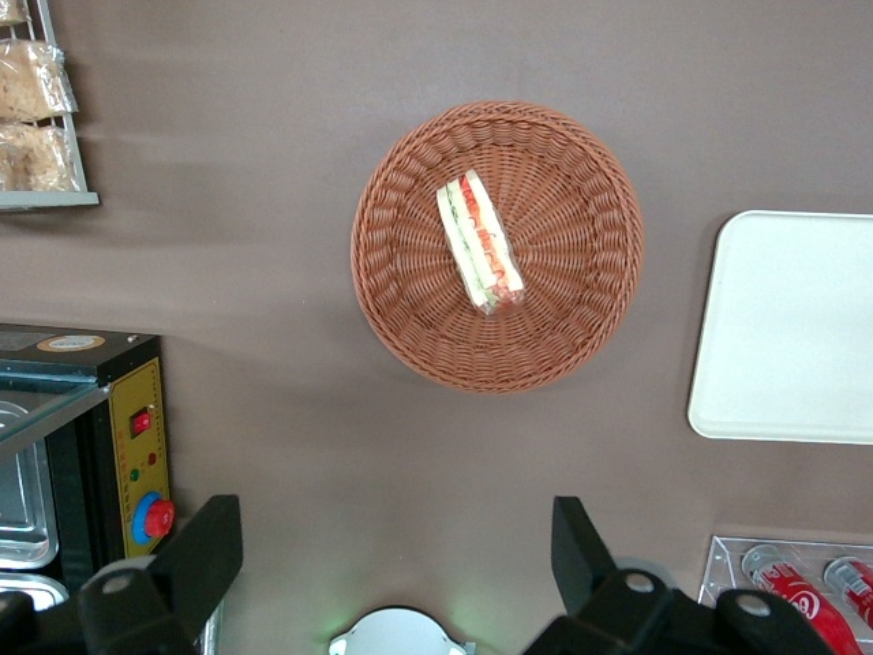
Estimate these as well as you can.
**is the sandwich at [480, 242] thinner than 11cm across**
Yes

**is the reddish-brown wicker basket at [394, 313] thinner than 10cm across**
No

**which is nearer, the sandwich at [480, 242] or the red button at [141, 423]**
The sandwich

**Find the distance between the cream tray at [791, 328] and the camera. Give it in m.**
0.598m

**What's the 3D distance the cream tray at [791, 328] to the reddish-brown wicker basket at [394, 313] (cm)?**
45.0cm

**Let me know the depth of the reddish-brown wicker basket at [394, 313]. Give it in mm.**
576mm

